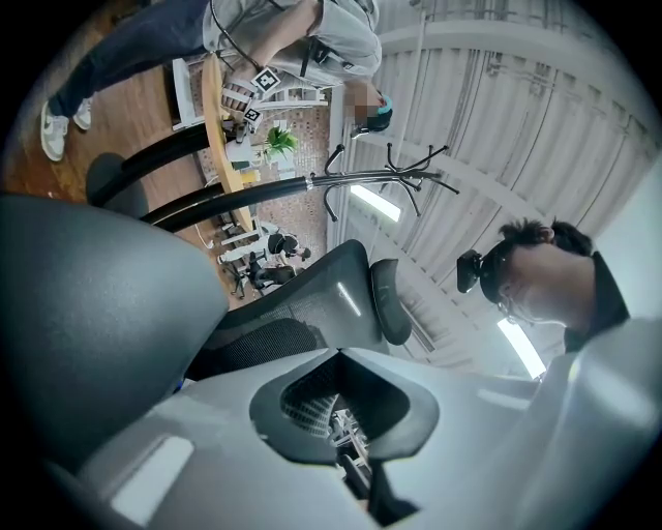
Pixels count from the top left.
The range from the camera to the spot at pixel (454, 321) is 1.9 m.
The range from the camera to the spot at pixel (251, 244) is 2.2 m.
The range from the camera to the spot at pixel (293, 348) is 0.3 m.
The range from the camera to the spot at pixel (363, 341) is 0.5 m.
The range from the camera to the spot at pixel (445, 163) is 1.3 m.
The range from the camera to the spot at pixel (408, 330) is 0.5 m.
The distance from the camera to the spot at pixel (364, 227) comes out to 2.9 m.
